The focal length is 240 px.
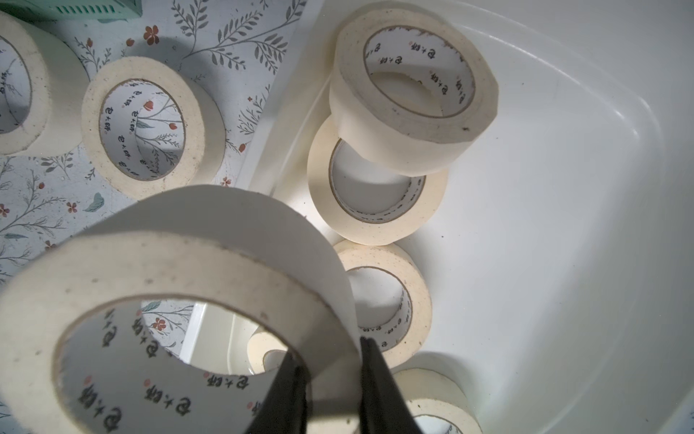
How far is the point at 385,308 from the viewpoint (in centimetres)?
26.3

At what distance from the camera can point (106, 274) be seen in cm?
6.5

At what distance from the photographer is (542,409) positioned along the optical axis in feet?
0.770

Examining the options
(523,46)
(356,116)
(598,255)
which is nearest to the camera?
(356,116)

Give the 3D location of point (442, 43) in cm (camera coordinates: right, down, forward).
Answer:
(7.8, -11.9, 18.2)

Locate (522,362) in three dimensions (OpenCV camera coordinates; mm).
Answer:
(195, 146, 256)

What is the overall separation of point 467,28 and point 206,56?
0.811ft

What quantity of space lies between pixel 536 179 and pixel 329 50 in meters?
0.219

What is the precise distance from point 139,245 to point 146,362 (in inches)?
3.12

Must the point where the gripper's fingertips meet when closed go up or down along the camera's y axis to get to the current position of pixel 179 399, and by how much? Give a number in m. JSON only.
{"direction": "down", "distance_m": 0.026}

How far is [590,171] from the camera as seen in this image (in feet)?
0.748

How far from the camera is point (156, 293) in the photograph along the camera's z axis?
0.067 metres

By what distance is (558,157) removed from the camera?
0.228 metres

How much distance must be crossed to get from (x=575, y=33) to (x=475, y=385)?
320 millimetres

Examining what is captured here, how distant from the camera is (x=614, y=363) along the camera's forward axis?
20.9cm

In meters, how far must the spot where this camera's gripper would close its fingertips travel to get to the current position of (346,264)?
0.129

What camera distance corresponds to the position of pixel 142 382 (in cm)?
10.4

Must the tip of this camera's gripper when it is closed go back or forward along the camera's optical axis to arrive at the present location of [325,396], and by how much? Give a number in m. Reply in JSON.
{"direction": "back", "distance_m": 0.018}

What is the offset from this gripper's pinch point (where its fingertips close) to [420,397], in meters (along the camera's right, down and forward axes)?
(0.081, 0.118, 0.144)

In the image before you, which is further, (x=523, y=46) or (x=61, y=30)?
(x=61, y=30)

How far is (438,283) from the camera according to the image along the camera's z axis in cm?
25.3

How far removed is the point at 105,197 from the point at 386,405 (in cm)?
34.1

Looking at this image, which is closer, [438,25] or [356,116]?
[356,116]

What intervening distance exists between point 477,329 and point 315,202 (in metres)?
0.212

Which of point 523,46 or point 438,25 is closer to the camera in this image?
point 438,25

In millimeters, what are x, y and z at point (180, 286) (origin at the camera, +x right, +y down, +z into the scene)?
(-43, 18, 66)

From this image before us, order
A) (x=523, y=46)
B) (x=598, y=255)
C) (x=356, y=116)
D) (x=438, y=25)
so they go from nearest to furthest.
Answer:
1. (x=356, y=116)
2. (x=438, y=25)
3. (x=523, y=46)
4. (x=598, y=255)
